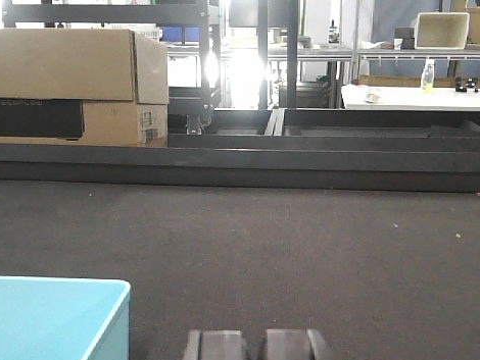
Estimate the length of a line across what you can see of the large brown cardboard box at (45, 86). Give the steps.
Actual size ≈ 21.2 cm
Edge pixels: (45, 142), (46, 30)
Apparent size = sqrt((46 - 45)^2 + (142 - 30)^2) = 112 px
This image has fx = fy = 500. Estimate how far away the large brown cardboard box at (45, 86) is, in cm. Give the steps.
Distance from the camera = focal length * actual size / apparent size = 500 * 21.2 / 112 = 94.6 cm
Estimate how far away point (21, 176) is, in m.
1.027
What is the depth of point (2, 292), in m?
0.478
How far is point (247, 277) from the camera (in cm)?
67.8
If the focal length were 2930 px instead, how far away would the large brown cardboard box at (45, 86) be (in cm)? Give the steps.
Distance from the camera = focal length * actual size / apparent size = 2930 * 21.2 / 112 = 554.6 cm
